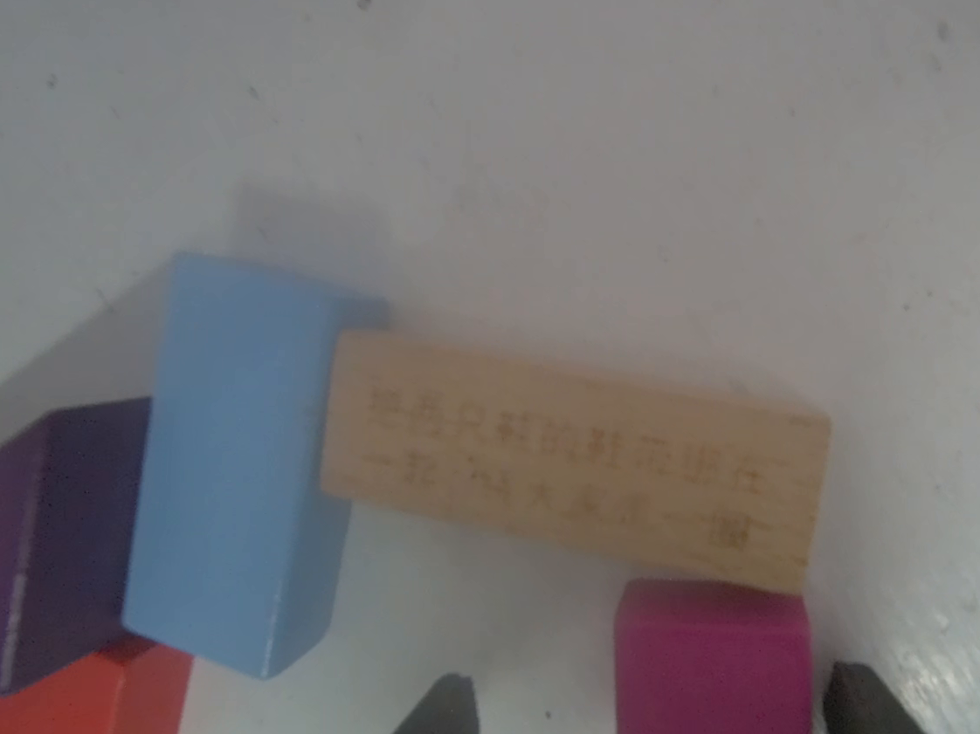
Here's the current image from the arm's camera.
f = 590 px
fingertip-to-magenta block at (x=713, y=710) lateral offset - 1.3 centimeters right.
